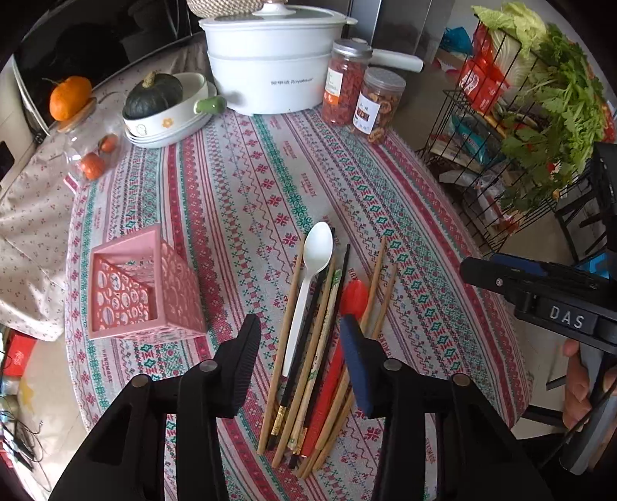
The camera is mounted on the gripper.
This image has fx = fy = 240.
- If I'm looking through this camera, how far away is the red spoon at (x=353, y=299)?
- Somewhere near 236 mm.
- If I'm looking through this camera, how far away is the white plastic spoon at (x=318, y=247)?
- Somewhere near 253 mm.
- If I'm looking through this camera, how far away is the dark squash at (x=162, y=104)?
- Somewhere near 255 mm.
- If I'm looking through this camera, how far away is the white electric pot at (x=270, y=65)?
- Somewhere near 258 mm.
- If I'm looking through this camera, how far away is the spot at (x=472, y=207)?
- Somewhere near 437 mm.
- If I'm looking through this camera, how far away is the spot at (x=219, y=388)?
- Somewhere near 64 mm.
